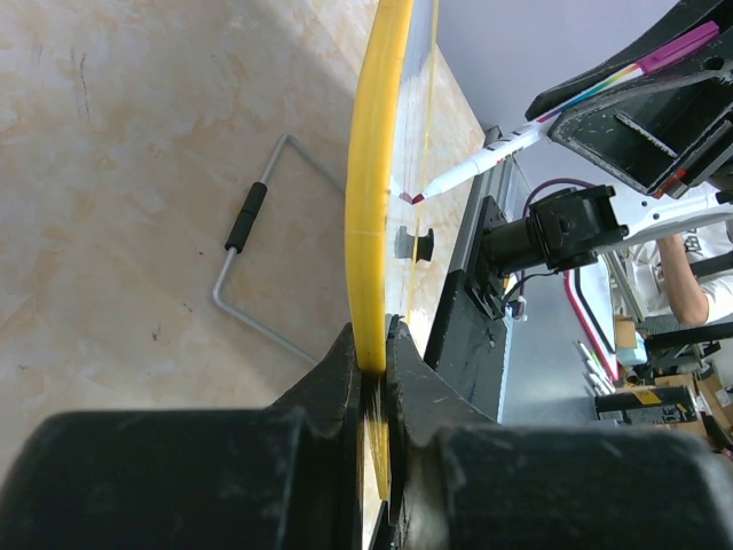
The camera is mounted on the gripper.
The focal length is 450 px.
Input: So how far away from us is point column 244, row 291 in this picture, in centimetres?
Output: 26.6 centimetres
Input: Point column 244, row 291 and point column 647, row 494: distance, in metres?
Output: 0.255 metres
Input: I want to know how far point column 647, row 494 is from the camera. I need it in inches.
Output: 1.2 inches
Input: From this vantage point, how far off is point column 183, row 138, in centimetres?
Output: 25.9 centimetres
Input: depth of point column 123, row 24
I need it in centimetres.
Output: 24.6 centimetres
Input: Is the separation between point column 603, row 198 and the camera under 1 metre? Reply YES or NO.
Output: YES
